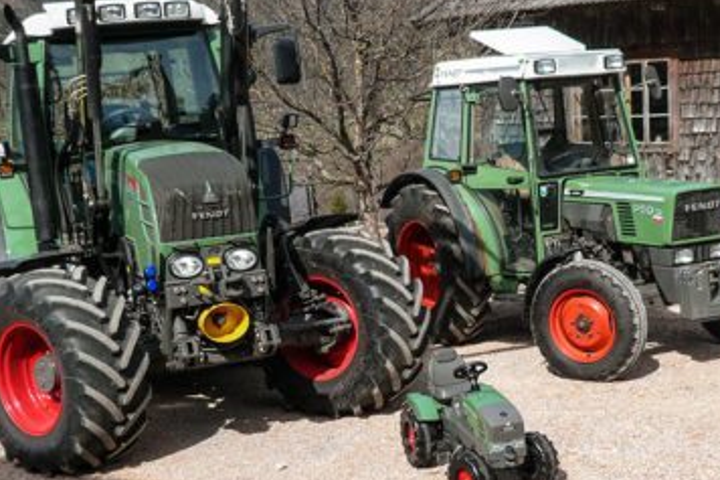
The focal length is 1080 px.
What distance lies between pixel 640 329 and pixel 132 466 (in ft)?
10.7

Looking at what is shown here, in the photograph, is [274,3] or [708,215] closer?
[708,215]

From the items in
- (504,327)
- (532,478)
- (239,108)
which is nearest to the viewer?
(532,478)

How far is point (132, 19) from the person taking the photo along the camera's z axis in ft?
22.1

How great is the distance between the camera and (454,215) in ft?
27.3

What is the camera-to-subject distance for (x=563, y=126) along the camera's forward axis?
27.0ft

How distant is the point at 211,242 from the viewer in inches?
240

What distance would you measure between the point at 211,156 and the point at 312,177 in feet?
22.0

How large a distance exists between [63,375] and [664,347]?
4609 millimetres

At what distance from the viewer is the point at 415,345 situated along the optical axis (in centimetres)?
651

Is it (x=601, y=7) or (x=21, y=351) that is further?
(x=601, y=7)

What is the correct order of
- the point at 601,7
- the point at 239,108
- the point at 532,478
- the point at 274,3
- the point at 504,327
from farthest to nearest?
the point at 601,7 → the point at 274,3 → the point at 504,327 → the point at 239,108 → the point at 532,478

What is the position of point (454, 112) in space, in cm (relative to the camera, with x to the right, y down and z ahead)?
(76, -104, 870)

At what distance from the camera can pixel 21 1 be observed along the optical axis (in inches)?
988

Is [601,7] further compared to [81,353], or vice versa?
[601,7]

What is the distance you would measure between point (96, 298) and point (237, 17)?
183 centimetres

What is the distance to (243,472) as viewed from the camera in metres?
5.99

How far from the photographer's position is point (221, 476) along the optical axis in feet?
19.5

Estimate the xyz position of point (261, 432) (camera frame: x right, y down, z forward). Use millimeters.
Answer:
(-588, 1158, 6636)

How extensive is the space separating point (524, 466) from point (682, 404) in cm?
172

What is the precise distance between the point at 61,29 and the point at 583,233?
3936mm

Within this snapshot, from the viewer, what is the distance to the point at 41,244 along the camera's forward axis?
6856 millimetres

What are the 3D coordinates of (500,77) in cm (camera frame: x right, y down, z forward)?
(100, -115, 761)
